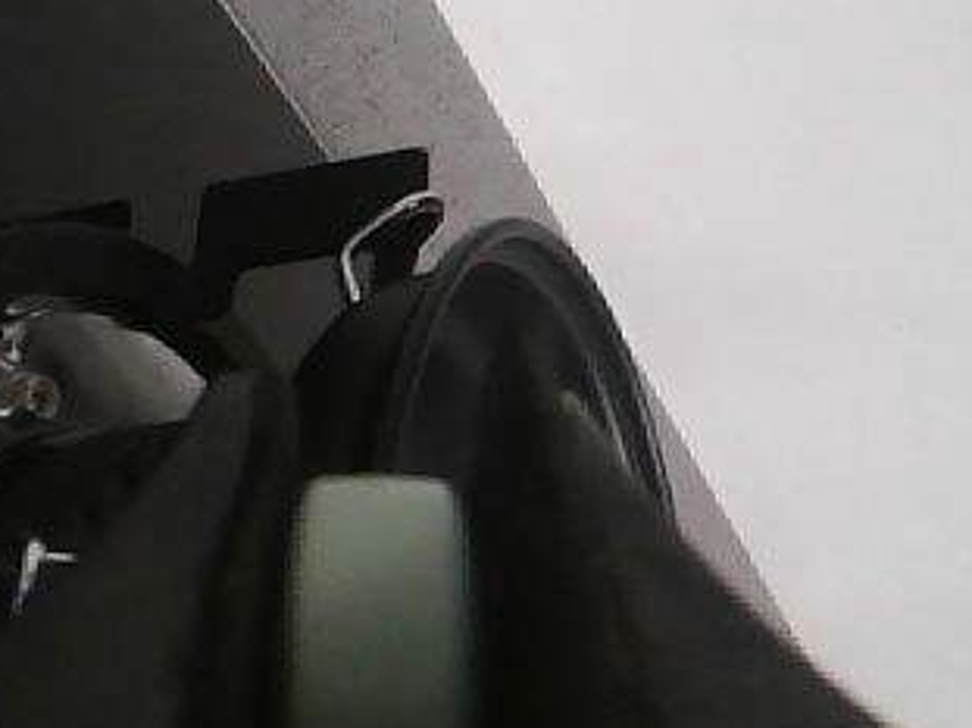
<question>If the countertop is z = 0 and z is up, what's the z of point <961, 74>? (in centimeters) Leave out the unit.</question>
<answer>14.4</answer>
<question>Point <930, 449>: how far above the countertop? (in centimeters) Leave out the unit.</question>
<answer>9.4</answer>
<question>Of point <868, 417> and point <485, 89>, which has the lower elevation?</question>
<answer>point <485, 89></answer>
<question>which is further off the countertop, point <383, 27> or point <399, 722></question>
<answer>point <399, 722></answer>
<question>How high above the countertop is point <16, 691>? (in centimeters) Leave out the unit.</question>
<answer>13.1</answer>
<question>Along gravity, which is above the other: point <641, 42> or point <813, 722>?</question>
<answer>point <813, 722></answer>
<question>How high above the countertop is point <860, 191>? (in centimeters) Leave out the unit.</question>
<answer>10.4</answer>
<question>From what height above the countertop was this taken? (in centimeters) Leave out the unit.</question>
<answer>18.2</answer>
